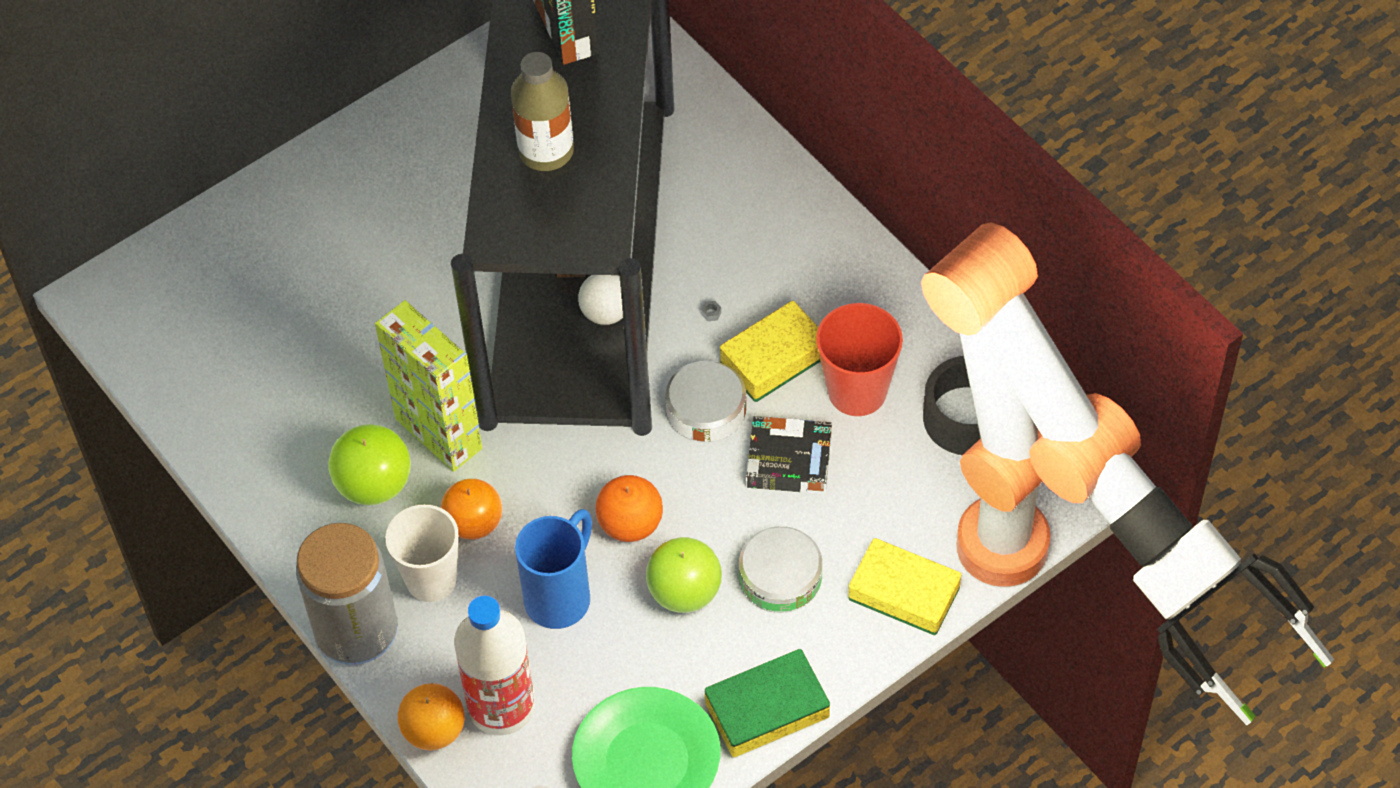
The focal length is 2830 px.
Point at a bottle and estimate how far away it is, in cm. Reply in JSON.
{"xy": [542, 114], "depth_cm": 273.6}
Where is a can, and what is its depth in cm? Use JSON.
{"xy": [780, 569], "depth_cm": 285.6}
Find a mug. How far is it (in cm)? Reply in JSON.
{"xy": [555, 569], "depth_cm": 289.4}
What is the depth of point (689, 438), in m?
2.98
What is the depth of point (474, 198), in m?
2.79
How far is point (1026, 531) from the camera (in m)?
2.83
